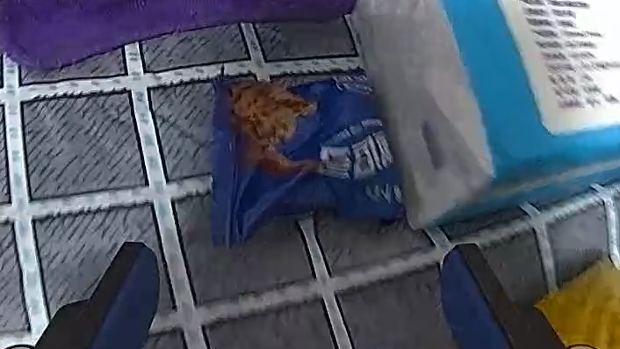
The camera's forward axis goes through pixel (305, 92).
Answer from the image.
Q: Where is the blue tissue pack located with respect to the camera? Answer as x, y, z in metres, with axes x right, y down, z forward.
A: 0.076, -0.016, 0.148
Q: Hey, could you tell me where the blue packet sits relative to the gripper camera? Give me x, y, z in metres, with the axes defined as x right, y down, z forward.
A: 0.000, 0.012, 0.158
